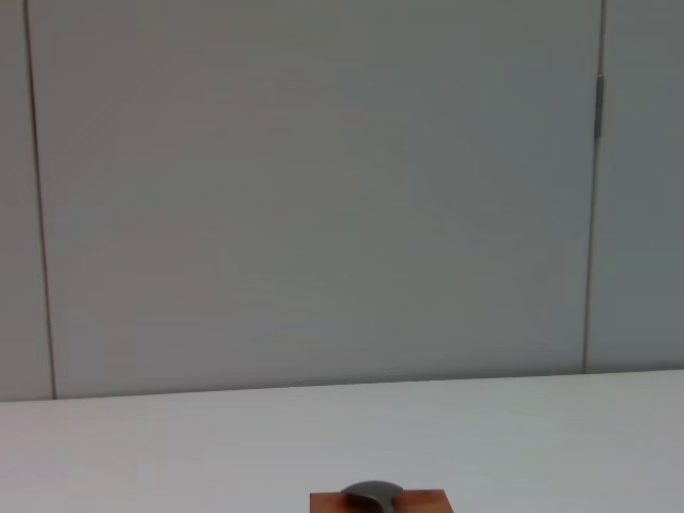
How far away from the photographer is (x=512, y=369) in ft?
1.670

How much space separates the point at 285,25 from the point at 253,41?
0.080ft

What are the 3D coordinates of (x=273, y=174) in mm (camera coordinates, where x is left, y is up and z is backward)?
(44, 60, -461)

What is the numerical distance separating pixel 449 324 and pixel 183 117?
0.246 meters

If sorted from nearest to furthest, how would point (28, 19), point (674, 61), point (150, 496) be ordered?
point (150, 496) → point (28, 19) → point (674, 61)

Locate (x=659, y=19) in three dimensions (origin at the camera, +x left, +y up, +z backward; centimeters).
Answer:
(-23.8, 17.6, -48.1)

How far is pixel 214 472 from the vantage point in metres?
0.349

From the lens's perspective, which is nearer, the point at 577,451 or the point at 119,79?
the point at 577,451

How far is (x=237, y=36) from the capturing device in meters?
0.444

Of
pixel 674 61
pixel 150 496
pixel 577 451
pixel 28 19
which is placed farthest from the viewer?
pixel 674 61

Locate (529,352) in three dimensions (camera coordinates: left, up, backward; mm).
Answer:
(-151, -72, -508)

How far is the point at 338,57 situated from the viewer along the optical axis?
17.91 inches

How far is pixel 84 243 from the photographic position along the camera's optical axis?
1.480 feet

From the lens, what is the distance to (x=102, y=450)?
37.8 centimetres

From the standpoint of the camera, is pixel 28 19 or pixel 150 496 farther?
pixel 28 19

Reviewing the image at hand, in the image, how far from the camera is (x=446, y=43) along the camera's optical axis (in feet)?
1.521

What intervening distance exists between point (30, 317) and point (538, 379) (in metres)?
0.370

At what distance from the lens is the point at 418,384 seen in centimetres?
48.8

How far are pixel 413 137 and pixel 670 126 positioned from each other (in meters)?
0.198

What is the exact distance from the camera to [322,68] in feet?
1.491

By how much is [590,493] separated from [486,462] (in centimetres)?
5.5

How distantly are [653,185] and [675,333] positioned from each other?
0.121 m

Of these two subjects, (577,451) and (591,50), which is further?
(591,50)
